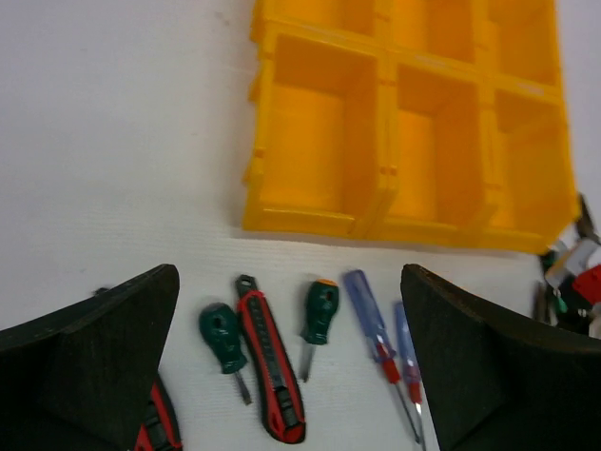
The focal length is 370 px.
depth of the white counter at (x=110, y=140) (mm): 336
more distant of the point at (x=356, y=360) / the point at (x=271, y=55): point at (x=356, y=360)
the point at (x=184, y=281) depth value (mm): 336
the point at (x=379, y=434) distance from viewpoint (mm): 367
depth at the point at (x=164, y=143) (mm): 350
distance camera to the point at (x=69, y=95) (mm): 332
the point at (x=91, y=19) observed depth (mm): 349
